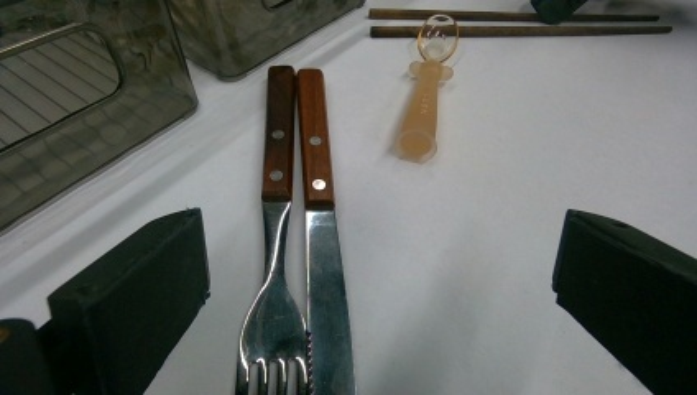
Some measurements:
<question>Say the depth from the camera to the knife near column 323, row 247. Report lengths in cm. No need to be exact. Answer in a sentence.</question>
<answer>The knife near column 323, row 247 sits about 15 cm away.</answer>
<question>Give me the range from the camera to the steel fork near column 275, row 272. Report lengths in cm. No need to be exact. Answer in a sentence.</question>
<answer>The camera is 14 cm from the steel fork near column 275, row 272.</answer>
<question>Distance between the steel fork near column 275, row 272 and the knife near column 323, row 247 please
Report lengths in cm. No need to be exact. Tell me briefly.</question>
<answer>roughly 2 cm</answer>
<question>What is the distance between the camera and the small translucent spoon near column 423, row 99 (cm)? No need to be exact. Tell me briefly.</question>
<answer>20 cm.</answer>
